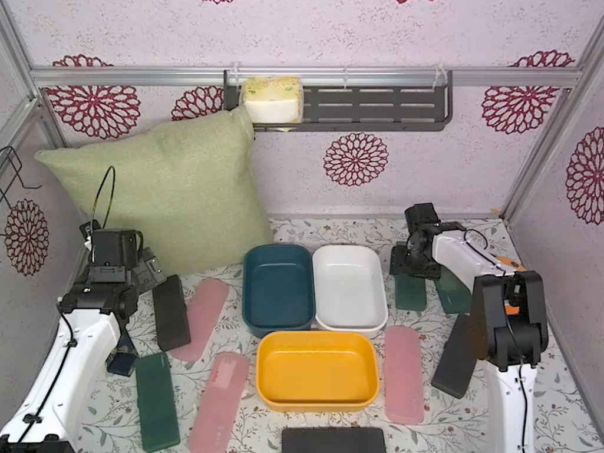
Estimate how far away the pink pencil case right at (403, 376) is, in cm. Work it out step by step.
Actual size ≈ 22.4 cm
Endpoints: (403, 326), (403, 426)
Size in pixels = 426 − 326 = 100 px
Focal length ≈ 440 px
Depth = focal length × actual size / size in pixels = 440 × 22.4 / 100 = 98.6 cm
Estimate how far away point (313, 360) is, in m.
0.97
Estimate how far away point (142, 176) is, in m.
0.87
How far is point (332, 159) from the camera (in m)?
1.16
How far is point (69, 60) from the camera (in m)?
0.93
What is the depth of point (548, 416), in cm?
88.5
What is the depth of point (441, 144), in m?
1.12
